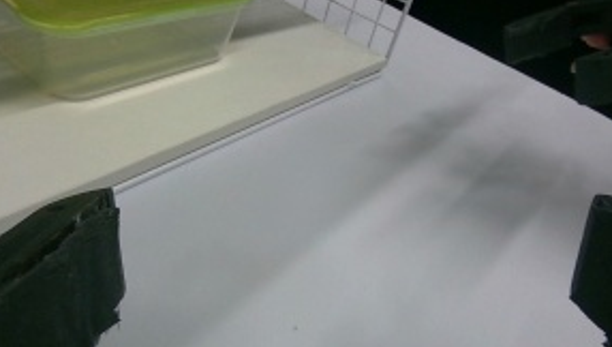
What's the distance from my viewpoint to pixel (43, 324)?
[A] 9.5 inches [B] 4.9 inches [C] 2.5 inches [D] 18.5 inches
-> [C] 2.5 inches
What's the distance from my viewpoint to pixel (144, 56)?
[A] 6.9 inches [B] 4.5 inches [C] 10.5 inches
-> [C] 10.5 inches
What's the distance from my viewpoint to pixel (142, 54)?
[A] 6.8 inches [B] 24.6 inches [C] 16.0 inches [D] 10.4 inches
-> [D] 10.4 inches
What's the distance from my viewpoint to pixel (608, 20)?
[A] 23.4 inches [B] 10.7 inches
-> [B] 10.7 inches
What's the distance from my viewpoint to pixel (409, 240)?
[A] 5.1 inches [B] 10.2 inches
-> [B] 10.2 inches
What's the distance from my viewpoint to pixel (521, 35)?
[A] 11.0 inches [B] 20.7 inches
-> [A] 11.0 inches
